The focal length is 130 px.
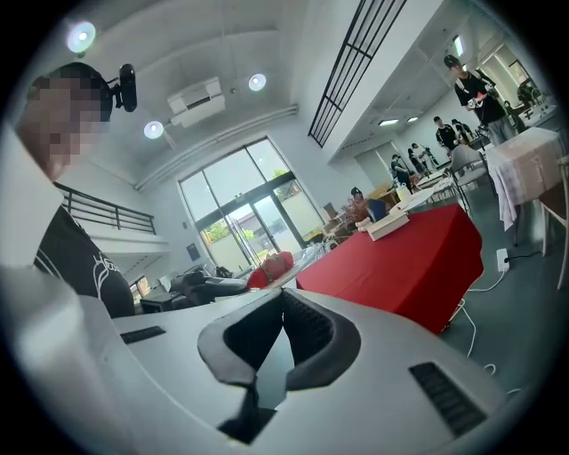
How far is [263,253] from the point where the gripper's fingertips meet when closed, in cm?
363.7

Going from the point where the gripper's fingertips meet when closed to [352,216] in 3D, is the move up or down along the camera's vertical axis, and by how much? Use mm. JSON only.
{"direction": "up", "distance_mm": 110}

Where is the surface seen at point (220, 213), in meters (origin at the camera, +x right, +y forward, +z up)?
(-1.806, 3.553, 0.328)

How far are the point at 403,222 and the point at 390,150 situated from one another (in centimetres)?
645.3

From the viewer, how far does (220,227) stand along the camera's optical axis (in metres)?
3.535

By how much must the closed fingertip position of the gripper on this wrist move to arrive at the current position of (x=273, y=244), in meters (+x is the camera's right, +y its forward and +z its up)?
(-0.324, 3.563, -0.483)

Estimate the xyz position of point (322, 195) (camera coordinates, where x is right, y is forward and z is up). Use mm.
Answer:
(1068, 3767, 880)

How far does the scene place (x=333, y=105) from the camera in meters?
2.521

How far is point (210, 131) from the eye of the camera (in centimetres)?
328.0

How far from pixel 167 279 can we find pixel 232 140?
14.748 ft

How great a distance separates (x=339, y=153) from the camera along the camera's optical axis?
400.2 cm

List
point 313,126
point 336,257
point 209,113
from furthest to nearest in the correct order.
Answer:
point 313,126 > point 209,113 > point 336,257

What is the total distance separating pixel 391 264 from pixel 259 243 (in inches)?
136.56

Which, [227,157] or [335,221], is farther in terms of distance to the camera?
[227,157]

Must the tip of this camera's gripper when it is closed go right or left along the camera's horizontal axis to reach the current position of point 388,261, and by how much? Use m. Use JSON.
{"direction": "right", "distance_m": 0.355}

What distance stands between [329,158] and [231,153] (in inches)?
121.70

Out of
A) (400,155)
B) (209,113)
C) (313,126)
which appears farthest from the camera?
(400,155)

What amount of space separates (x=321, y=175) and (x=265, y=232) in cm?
236.0

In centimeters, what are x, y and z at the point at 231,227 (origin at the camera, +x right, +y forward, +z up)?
(-148.8, 357.3, -7.0)

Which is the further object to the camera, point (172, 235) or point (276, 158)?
point (276, 158)

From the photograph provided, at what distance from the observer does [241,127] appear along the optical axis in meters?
3.459

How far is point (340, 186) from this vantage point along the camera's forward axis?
3838mm

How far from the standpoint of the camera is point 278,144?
3.852 meters

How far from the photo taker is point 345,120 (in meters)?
2.455

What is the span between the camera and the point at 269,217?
3762mm

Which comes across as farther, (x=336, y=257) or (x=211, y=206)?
(x=211, y=206)

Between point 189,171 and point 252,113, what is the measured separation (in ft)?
8.929
